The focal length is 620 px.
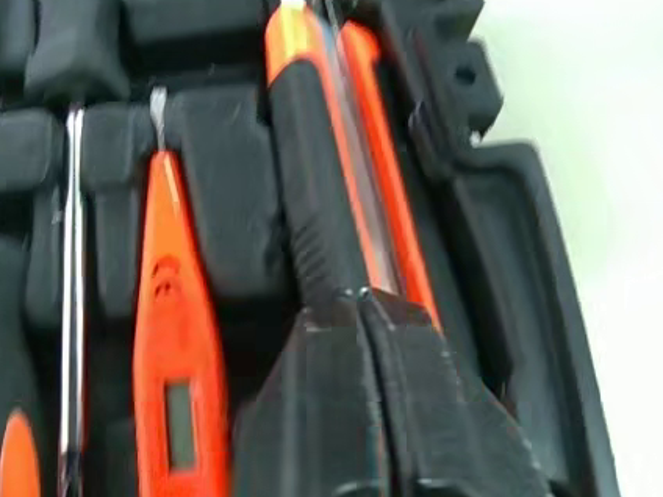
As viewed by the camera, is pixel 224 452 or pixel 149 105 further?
pixel 149 105

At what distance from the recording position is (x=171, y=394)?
0.377 ft

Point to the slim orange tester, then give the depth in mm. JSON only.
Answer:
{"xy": [179, 419], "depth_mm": 113}

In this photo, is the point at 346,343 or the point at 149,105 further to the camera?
the point at 149,105

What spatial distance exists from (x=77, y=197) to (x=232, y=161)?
0.036 meters

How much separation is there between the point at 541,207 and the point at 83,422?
0.334ft

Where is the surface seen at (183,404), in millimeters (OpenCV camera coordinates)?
(-28, 29, 114)

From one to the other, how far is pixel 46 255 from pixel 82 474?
48 mm

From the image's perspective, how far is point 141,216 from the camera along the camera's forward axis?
0.441 ft

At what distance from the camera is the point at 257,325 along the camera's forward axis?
0.132m

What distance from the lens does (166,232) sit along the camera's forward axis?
0.130 meters

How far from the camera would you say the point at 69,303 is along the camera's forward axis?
127 millimetres

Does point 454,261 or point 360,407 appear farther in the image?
point 454,261

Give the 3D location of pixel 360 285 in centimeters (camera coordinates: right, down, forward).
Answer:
(0.5, 0.7, 11.3)

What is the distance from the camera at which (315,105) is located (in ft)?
0.436

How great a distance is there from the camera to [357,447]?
0.195 feet

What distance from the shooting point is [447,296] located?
13.5 cm

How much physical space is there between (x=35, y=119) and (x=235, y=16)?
56 mm
